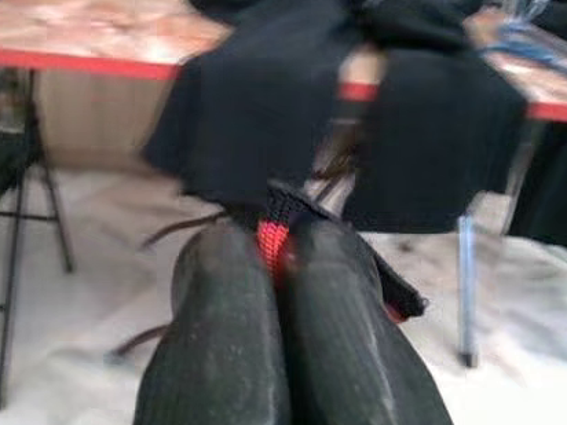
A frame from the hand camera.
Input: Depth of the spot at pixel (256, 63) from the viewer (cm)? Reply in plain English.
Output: Maybe 56.7 cm.
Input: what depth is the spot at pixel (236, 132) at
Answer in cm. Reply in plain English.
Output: The depth is 58.8 cm.
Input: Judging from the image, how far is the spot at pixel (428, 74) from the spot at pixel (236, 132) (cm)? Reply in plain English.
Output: I'd say 20.6 cm.
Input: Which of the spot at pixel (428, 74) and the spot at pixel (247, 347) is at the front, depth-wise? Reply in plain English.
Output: The spot at pixel (247, 347) is closest.
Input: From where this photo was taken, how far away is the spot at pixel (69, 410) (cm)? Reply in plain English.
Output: Looks like 97.7 cm.
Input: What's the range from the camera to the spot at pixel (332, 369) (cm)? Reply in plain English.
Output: Approximately 6.2 cm.
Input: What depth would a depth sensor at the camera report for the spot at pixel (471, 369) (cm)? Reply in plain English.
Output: Estimated at 124.1 cm.
